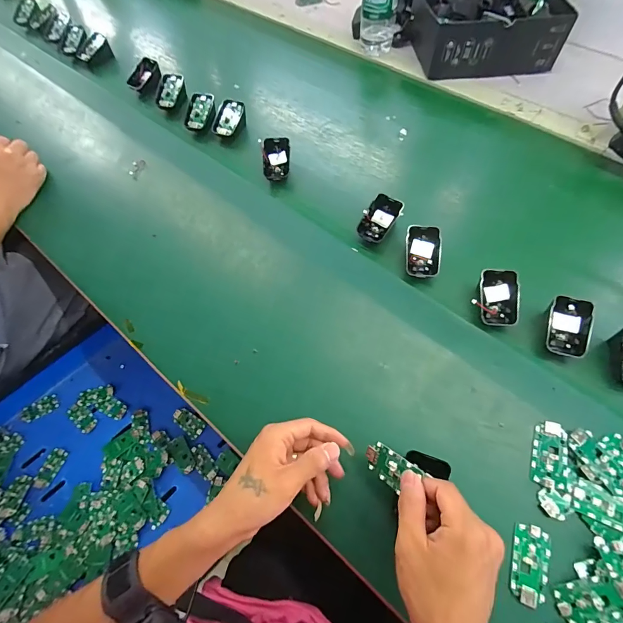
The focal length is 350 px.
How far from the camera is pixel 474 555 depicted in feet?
0.823

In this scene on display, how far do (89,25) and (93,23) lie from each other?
17 mm

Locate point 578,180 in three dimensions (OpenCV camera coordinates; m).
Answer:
(0.437, -0.215, 0.574)

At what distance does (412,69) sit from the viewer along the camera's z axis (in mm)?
699

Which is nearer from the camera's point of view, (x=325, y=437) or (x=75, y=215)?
(x=325, y=437)

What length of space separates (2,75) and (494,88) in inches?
40.27

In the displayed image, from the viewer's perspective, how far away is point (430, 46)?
2.093 ft

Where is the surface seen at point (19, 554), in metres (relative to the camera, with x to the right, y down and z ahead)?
(-0.457, 0.380, 0.549)

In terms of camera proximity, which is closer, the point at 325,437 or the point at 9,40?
the point at 325,437

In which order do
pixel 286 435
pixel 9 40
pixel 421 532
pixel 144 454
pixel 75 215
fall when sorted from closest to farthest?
pixel 421 532
pixel 286 435
pixel 75 215
pixel 144 454
pixel 9 40

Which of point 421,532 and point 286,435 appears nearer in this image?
point 421,532

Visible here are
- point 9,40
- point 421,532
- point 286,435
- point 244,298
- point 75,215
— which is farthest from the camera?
point 9,40

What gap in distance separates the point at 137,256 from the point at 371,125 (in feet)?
1.521

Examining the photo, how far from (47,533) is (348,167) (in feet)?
2.552

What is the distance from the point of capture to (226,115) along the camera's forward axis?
0.630 meters

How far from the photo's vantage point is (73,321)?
2.145 ft

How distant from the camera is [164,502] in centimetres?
58.8

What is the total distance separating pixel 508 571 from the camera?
0.334 m

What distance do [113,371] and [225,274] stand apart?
0.367 m

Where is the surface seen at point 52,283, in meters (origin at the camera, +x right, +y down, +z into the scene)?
(-0.460, -0.049, 0.625)

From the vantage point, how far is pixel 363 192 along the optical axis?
556 mm

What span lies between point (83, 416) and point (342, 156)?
667 mm

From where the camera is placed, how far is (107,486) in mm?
597
